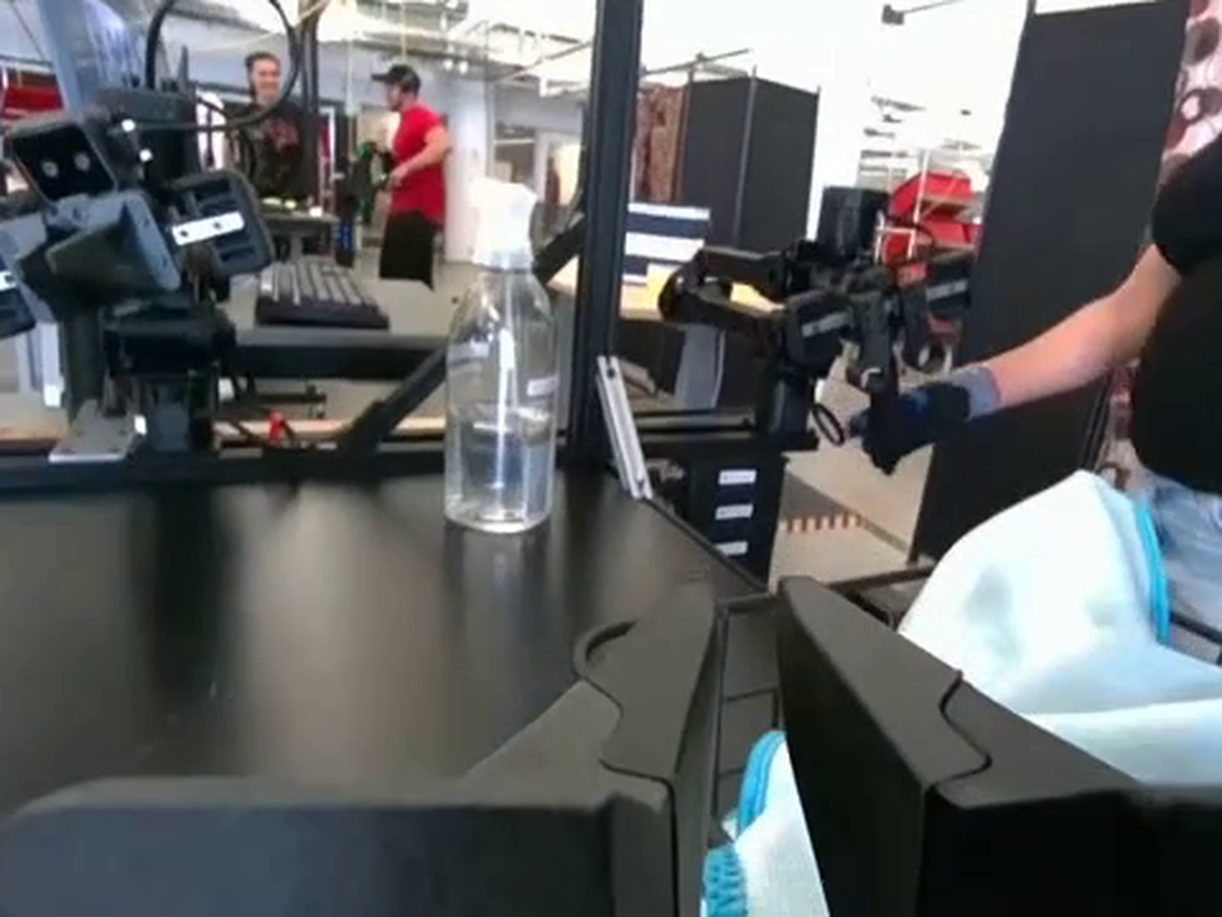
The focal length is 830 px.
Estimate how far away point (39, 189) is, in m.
0.486
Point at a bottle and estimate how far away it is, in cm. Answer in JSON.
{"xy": [500, 345], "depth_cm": 60.1}
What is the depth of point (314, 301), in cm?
101.7
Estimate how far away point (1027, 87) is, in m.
2.446
